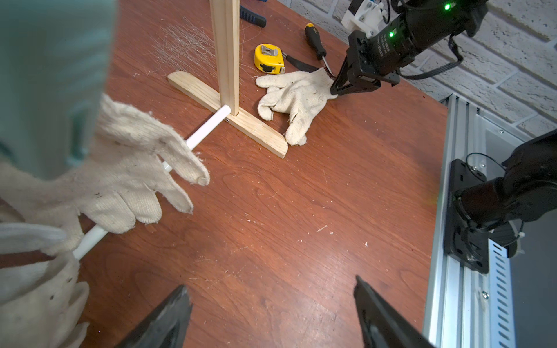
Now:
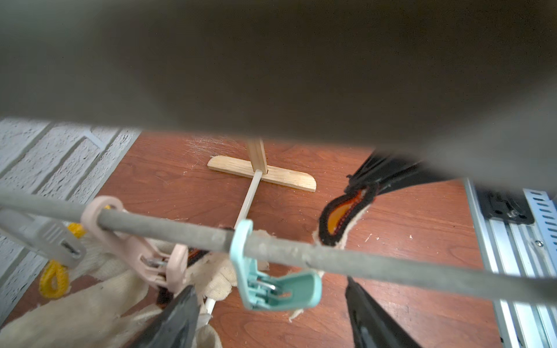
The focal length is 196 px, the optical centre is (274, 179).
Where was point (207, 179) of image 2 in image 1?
[162, 93]
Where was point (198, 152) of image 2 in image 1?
[163, 60]
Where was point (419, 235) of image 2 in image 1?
[375, 246]
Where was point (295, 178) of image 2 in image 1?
[266, 134]
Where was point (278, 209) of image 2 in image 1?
[233, 160]
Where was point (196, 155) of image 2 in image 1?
[159, 62]
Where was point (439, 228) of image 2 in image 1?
[397, 246]
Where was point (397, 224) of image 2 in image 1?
[356, 226]
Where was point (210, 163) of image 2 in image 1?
[171, 76]
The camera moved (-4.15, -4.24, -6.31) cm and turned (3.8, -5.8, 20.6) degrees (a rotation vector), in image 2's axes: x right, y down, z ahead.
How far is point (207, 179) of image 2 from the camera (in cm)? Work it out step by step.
Match in image 1: (162, 93)
Lens distortion: small
Without the rotation = (162, 93) rotated by (-3.8, 5.8, -20.6) degrees = (170, 150)
Shift in x = 170 − 207 = -37 px
Pixels from centre = 170 − 274 = -104 px
Depth = (focal length × move right − pixels from centre × move ahead) ÷ shift = (196 × (-4.15) − (-104) × (-6.31)) ÷ (-37) = (-813.4 − 656.24) ÷ (-37) = -1469.64 ÷ (-37) = 39.7 cm
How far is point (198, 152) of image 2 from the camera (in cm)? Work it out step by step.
Match in image 1: (163, 60)
Lens distortion: small, but non-square pixels can throw off triangulation
Depth ≈ 43.5 cm
